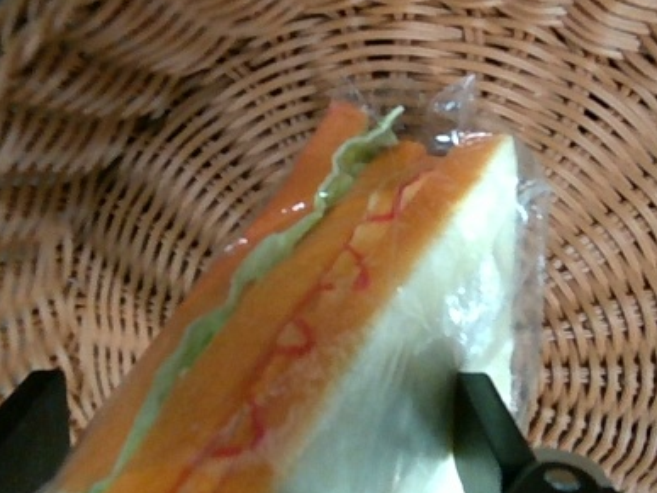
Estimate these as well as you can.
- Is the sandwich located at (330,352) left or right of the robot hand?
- Hmm, right.
